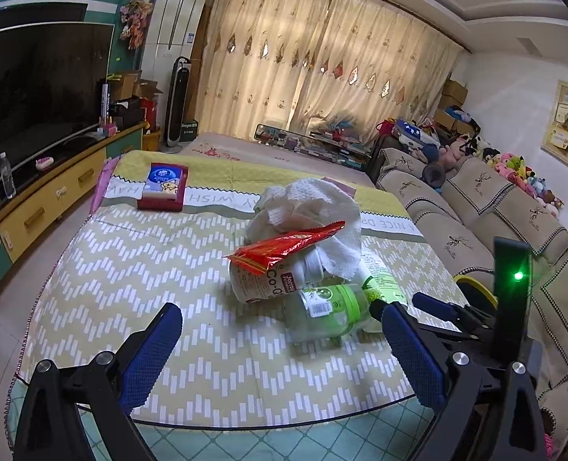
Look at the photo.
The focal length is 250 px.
Estimate the camera's range to the surface at (180, 175). Measure in centimeters.
35.0
How much farther from the camera is the surface at (201, 133) than the surface at (410, 254)? Measure in centimeters.
191.0
What's the range from the camera to the surface at (158, 281)? Measure in centimeters.
22.6
what is distance of the surface at (324, 242) to the camera
Measure in centimeters.
27.0
The surface at (312, 88): more than 300 centimetres from the lens or not? Write 1 for yes and 0 for no.
0
Can you tell how far the surface at (239, 137) is from the camera? Measure in centimeters.
262.8
How far is it from the surface at (410, 254) over to the surface at (180, 175)? Measure in centimeters.
41.3
Distance from the surface at (312, 88) to the surface at (201, 133)? Measure in centimeters.
132.0
